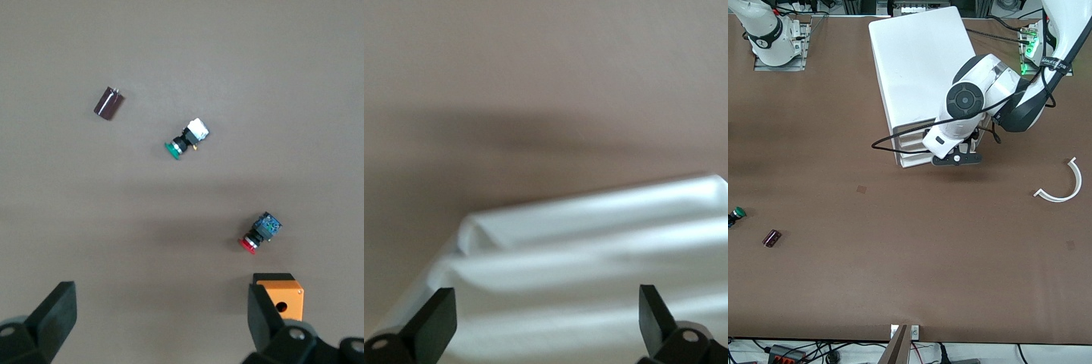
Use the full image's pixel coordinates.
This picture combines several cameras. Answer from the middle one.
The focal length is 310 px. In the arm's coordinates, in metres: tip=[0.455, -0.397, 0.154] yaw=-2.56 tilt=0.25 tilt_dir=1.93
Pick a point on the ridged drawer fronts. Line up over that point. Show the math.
Ridged drawer fronts: pixel (613, 252)
Spot straight below the gripper: (566, 186)
Error right in the picture ≈ 0.040 m
Error up in the picture ≈ -0.021 m
Picture right, in the arm's axes = (cos(yaw), sin(yaw)) = (cos(-2.56), sin(-2.56)) = (-0.836, -0.549)
Picture up, in the arm's axes = (-sin(yaw), cos(yaw)) = (0.549, -0.836)
Move = error right × picture right + error up × picture up = 0.040 × (-0.836, -0.549) + (-0.021) × (0.549, -0.836) = (-0.045, -0.004) m
Target = tip + move = (0.455, -0.397) + (-0.045, -0.004) = (0.410, -0.401) m
Distance to move = √((-0.045)² + (-0.004)²) = 0.045 m
Lined up to begin with (within 0.02 m)? 0.045 ≥ 0.02, so no
